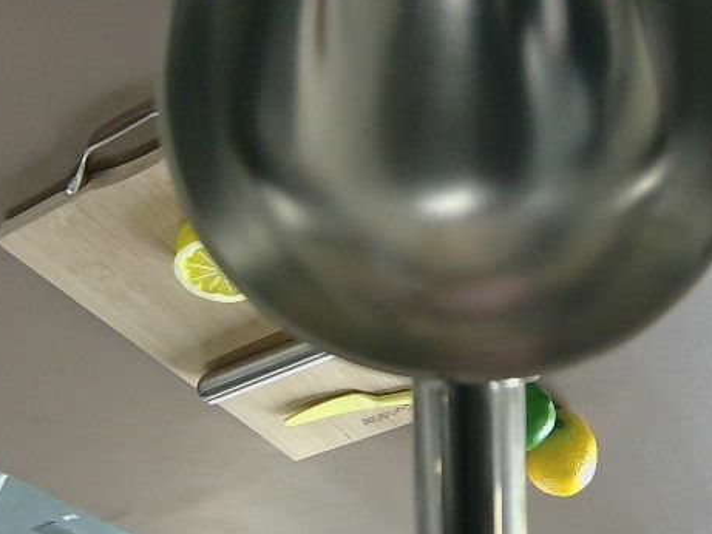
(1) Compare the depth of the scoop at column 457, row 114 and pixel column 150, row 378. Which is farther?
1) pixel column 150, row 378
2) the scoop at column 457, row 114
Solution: 1)
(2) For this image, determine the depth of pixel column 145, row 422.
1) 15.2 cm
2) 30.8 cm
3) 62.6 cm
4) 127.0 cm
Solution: 3)
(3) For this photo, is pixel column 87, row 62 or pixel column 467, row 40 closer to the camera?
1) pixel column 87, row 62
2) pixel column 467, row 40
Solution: 2)
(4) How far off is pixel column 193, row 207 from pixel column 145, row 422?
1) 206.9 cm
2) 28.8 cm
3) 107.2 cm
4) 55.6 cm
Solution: 4)
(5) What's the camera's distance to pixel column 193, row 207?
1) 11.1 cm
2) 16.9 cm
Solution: 1)
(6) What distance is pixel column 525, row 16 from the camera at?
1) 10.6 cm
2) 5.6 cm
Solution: 1)
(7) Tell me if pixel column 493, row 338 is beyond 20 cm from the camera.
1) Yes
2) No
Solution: 2)
